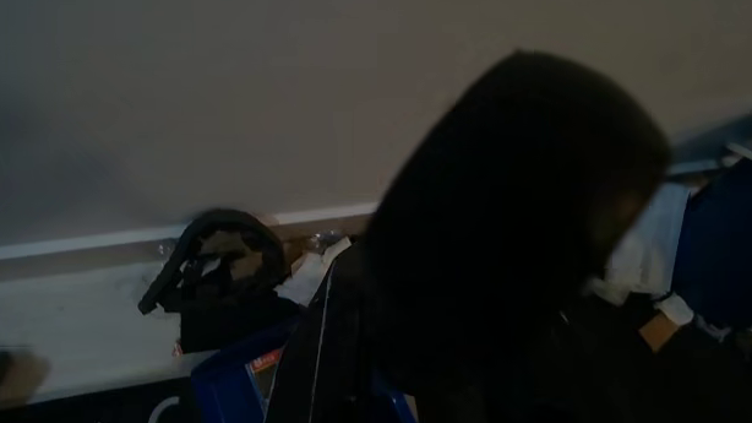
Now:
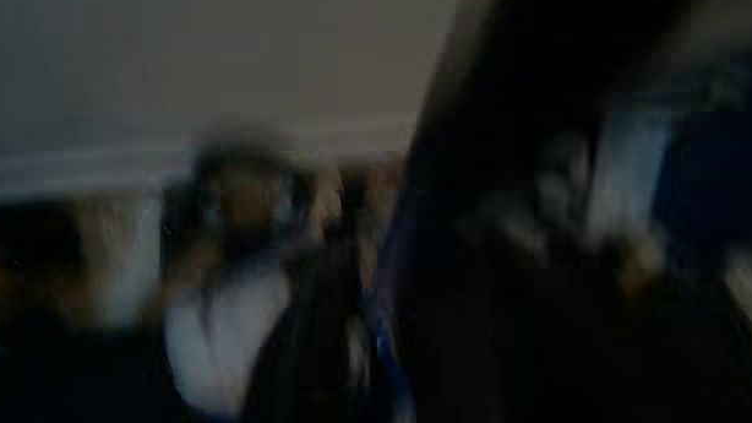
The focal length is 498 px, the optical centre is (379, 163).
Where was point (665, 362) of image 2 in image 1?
on the gripper
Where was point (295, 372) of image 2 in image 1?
on the gripper
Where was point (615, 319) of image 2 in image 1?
on the gripper
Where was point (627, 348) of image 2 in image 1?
on the gripper
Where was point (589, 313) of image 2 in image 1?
on the gripper
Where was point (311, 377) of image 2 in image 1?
on the gripper
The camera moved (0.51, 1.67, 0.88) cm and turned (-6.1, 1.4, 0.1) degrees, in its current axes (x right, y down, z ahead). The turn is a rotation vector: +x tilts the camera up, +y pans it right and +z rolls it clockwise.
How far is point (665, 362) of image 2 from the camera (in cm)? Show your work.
Match in image 1: it moves with the camera, so can't triangulate
Depth by eye ≈ 6.2 cm
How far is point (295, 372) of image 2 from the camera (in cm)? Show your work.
Match in image 1: it moves with the camera, so can't triangulate
Depth by eye ≈ 7.2 cm
